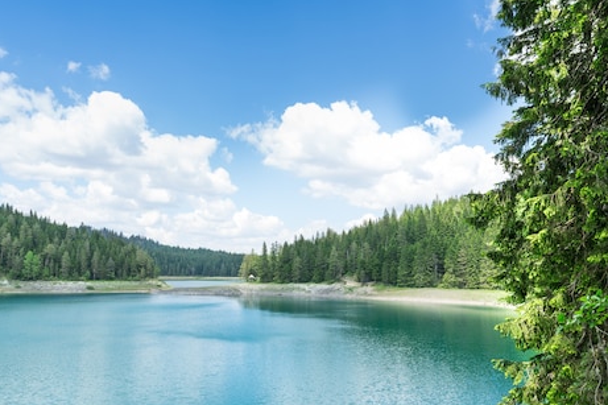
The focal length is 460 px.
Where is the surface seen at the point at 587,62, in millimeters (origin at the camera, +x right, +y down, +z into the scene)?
(5047, -2495, 8883)

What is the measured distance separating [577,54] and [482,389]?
21.2m

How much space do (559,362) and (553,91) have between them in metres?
5.31

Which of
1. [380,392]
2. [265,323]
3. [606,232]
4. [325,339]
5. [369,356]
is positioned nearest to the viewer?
[606,232]

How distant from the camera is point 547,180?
30.0ft

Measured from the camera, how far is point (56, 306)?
243ft

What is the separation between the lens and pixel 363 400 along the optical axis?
2308 cm

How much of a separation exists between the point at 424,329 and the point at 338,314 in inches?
781

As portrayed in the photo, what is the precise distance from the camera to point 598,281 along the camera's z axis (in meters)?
8.56

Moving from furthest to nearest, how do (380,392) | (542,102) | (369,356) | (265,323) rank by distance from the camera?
(265,323), (369,356), (380,392), (542,102)

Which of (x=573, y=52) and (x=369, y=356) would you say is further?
(x=369, y=356)

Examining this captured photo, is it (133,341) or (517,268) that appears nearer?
(517,268)

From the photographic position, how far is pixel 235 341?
139ft

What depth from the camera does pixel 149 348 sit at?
36646 millimetres

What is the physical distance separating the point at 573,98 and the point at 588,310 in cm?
430

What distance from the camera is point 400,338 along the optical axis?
43.5 m

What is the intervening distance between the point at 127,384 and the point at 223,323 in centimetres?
3213

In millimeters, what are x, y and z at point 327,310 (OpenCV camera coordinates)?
(3673, 17662, 75413)

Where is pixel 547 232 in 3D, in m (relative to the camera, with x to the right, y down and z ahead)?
(4.20, 0.54, 8.44)

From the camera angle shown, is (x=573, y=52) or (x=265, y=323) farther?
(x=265, y=323)

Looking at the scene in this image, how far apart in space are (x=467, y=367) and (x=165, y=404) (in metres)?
19.8

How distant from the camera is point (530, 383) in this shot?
9.59m

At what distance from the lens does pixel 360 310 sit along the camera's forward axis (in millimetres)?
74002
